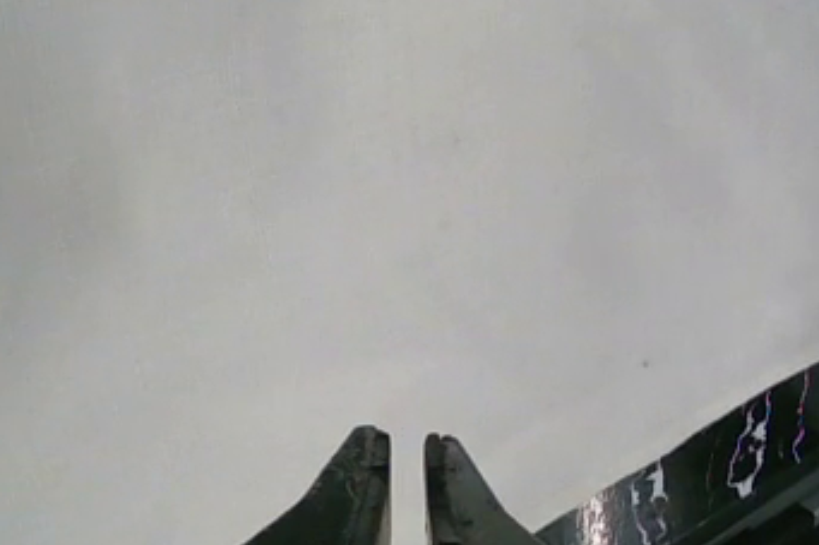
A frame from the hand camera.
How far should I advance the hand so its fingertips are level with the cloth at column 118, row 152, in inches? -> 3.1 inches
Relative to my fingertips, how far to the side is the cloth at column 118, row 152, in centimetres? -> 6.5 centimetres left
